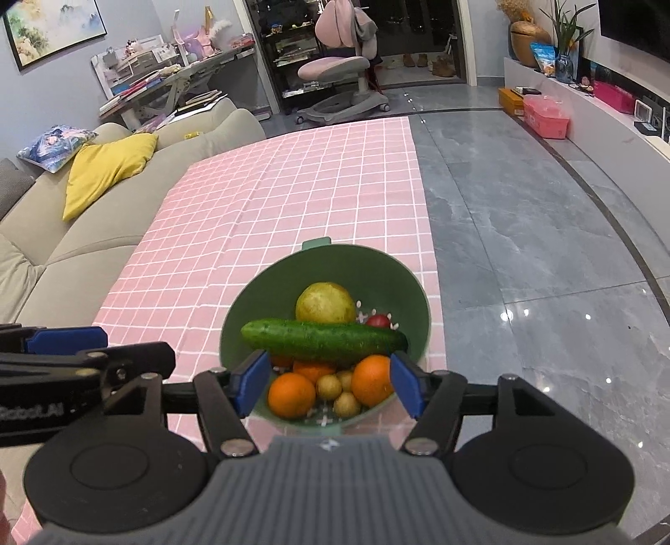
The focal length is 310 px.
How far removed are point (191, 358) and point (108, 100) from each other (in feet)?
6.663

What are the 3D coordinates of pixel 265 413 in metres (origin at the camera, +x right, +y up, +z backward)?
(-0.058, -0.112, -0.255)

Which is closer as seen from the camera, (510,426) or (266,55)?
(510,426)

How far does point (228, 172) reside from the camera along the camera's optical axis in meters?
0.761

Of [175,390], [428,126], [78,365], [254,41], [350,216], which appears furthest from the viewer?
[254,41]

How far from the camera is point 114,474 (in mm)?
40

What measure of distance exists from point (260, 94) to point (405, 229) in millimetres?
2514

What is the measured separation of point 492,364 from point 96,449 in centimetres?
79.7

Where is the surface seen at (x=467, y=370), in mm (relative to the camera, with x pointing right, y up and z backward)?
(333, -210, -699)

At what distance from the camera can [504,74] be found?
193.7 centimetres

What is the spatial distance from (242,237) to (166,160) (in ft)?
2.505

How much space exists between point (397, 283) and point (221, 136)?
117.0 centimetres

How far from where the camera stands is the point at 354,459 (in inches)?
2.09

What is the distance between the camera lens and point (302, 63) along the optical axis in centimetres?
205.3

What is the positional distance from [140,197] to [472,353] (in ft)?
3.490

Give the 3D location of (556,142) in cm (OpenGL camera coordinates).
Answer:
(123.3, 77.7, -126.1)

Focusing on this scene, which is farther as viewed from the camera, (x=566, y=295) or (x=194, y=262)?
(x=566, y=295)

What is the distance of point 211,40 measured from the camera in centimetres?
182.9

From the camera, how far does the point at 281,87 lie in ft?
7.448

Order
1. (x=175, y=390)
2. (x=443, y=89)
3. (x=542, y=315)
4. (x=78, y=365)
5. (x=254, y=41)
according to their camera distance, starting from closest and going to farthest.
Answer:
(x=175, y=390) → (x=78, y=365) → (x=542, y=315) → (x=254, y=41) → (x=443, y=89)

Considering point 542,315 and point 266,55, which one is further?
point 266,55

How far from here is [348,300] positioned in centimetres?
32.6

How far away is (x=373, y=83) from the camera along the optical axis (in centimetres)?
190.0
